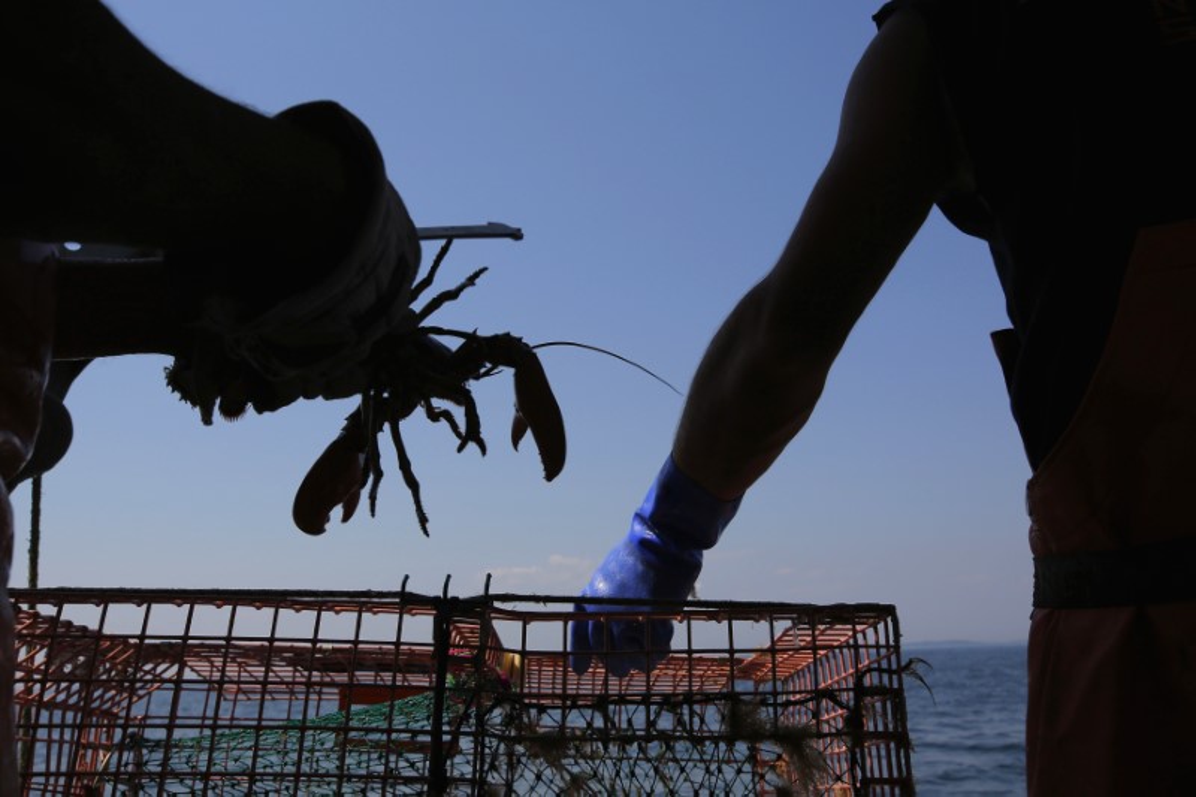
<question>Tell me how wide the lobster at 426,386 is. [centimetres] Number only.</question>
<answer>18</answer>
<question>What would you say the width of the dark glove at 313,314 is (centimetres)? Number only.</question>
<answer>15</answer>
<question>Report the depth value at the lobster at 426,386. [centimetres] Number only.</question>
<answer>114</answer>
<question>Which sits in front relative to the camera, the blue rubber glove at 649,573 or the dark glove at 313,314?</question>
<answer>dark glove</answer>
